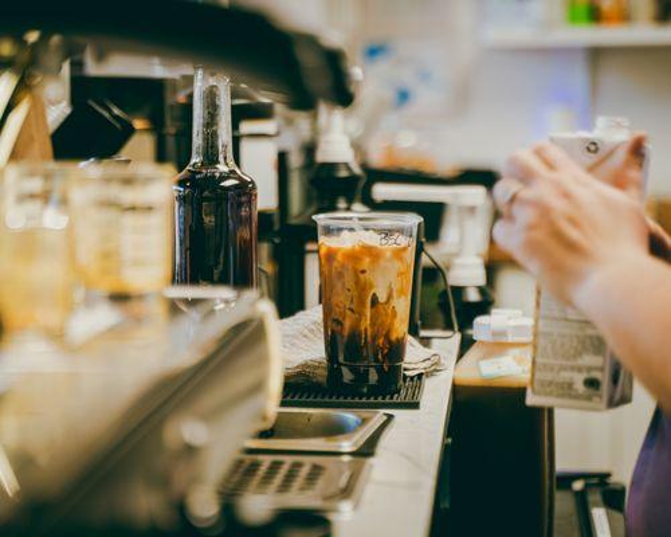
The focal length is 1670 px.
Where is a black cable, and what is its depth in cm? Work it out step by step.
Pixel: (447, 289)
Opposite edges: (426, 247), (458, 330)
Size in pixels = √((458 - 426)² + (330 - 247)²) = 89 px
Actual size ≈ 9.6 cm
Distance from the camera = focal length × actual size / size in pixels = 1670 × 9.6 / 89 = 180.1 cm
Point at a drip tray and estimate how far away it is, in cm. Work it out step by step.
Pixel: (298, 481)
Opposite edges: (224, 479), (364, 483)
Size in pixels = √((364 - 224)² + (483 - 479)²) = 140 px
Actual size ≈ 10.5 cm
Distance from the camera = focal length × actual size / size in pixels = 1670 × 10.5 / 140 = 125.2 cm
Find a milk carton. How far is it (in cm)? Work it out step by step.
Pixel: (564, 326)
Opposite edges: (569, 407), (601, 117)
Size in pixels = √((601 - 569)² + (407 - 117)²) = 292 px
Actual size ≈ 22.2 cm
Distance from the camera = focal length × actual size / size in pixels = 1670 × 22.2 / 292 = 127.0 cm
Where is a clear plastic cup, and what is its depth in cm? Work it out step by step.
Pixel: (367, 297)
Opposite edges: (364, 392), (368, 212)
Size in pixels = √((368 - 364)² + (392 - 212)²) = 180 px
Actual size ≈ 16.1 cm
Distance from the camera = focal length × actual size / size in pixels = 1670 × 16.1 / 180 = 149.4 cm
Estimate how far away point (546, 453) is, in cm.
157.8
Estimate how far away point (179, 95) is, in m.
1.854
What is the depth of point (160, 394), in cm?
108.7
